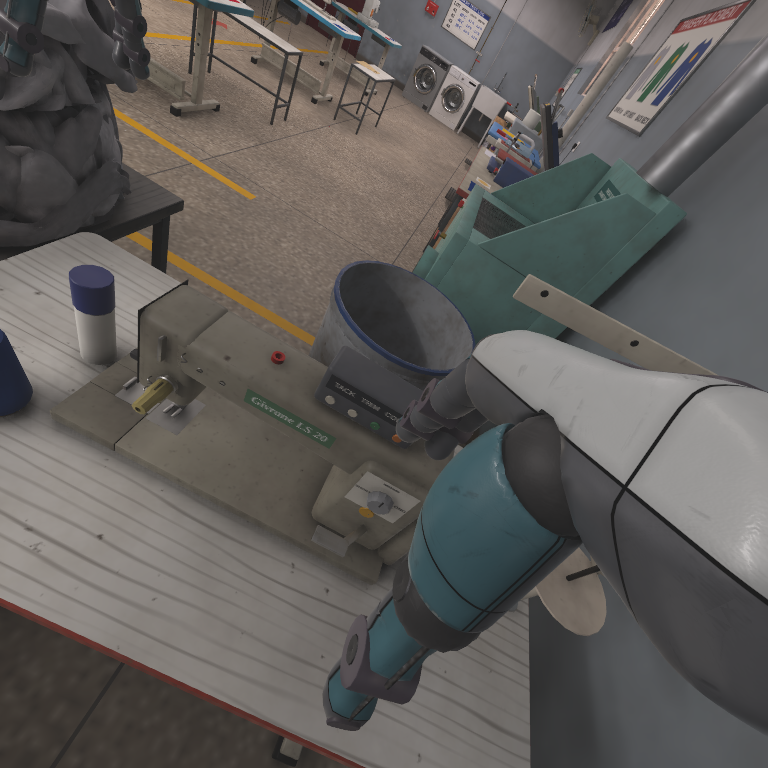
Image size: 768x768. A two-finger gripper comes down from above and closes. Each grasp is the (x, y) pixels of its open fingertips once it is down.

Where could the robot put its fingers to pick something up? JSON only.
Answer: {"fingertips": [[60, 292], [123, 295]]}

